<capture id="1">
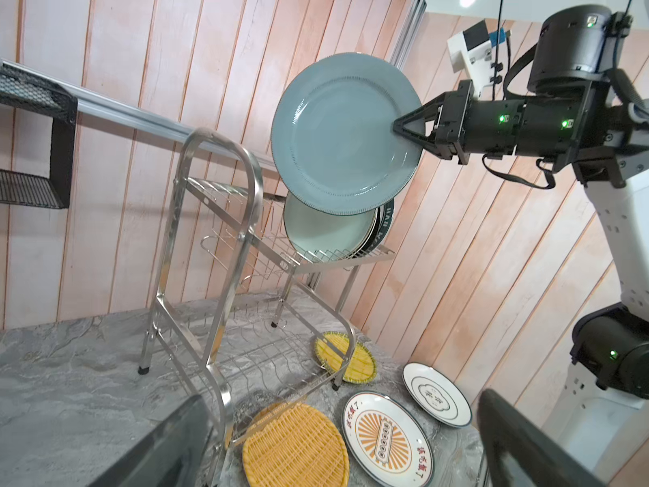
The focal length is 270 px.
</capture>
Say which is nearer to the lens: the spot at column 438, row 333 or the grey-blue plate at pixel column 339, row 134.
the grey-blue plate at pixel column 339, row 134
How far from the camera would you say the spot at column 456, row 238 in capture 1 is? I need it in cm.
approximately 78.8 cm
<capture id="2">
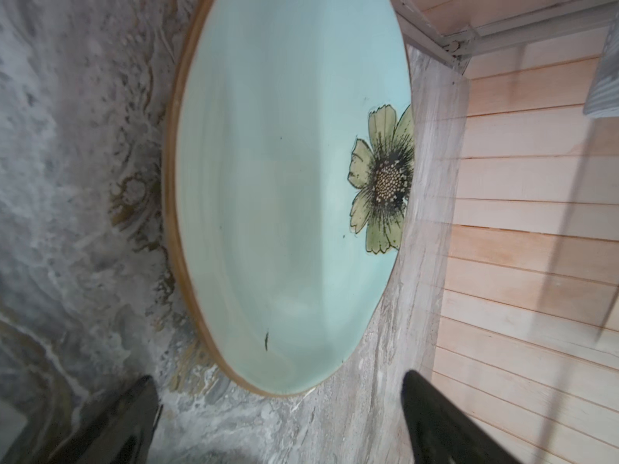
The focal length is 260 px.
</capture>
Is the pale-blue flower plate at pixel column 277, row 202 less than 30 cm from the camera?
yes
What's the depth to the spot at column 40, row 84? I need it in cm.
approximately 5.7 cm
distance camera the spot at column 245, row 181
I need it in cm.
approximately 10.6 cm
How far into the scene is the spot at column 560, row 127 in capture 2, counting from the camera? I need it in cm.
approximately 45.3 cm
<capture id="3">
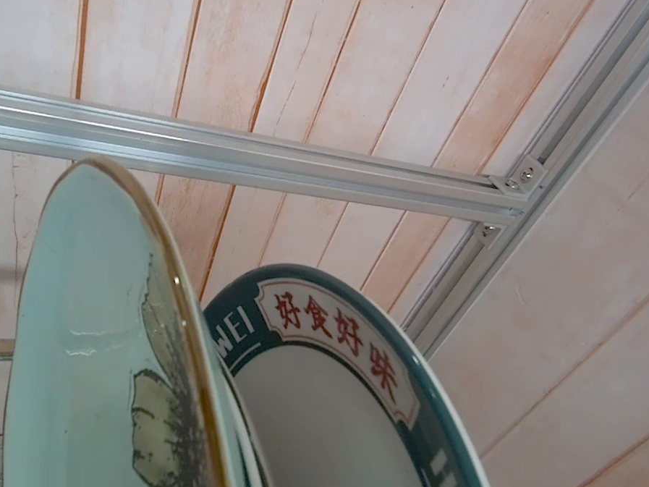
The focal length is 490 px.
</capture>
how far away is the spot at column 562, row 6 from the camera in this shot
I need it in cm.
approximately 44.1 cm
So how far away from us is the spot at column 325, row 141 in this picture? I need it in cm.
approximately 44.2 cm
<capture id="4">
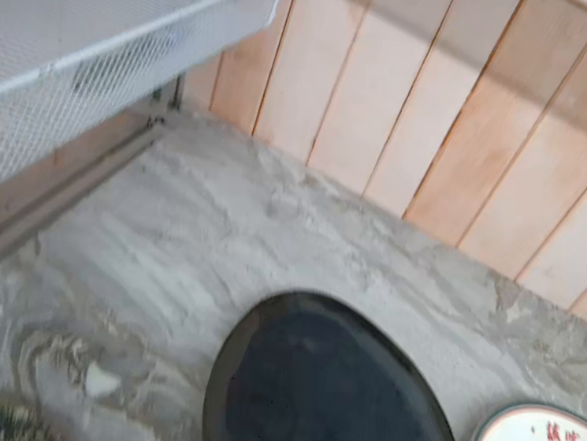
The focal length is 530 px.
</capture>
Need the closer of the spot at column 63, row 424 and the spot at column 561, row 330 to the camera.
the spot at column 63, row 424
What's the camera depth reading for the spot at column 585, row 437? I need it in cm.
approximately 39.1 cm
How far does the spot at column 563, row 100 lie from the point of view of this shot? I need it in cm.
approximately 46.8 cm
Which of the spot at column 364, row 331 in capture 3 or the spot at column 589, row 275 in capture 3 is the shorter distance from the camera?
the spot at column 364, row 331 in capture 3
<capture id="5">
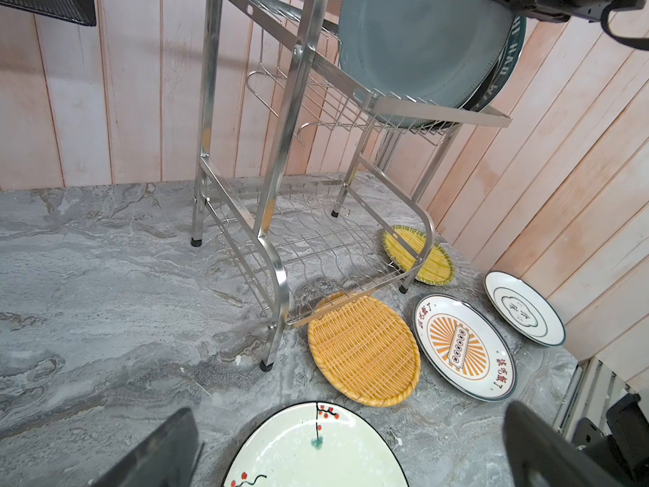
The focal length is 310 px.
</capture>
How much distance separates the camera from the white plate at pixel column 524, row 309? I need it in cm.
approximately 68.5 cm
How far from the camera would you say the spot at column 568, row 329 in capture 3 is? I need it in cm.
approximately 50.3 cm
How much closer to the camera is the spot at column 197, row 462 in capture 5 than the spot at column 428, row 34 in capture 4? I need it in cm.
16.8 cm
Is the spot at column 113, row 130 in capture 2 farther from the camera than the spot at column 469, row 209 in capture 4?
no
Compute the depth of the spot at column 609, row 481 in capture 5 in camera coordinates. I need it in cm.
approximately 5.9 cm
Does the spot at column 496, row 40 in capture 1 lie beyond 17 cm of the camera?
yes
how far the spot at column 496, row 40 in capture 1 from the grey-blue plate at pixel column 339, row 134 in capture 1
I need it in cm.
approximately 21.9 cm
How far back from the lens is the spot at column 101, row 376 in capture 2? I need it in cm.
approximately 7.6 cm
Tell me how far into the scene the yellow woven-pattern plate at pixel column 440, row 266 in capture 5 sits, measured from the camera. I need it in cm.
approximately 67.2 cm
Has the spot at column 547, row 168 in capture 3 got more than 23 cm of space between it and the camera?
yes
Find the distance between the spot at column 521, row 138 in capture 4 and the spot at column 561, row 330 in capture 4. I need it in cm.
approximately 17.7 cm
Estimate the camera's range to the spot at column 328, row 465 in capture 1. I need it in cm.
approximately 44.1 cm
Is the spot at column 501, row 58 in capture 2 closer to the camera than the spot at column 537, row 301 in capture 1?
yes
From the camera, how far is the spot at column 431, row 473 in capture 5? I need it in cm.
approximately 37.1 cm
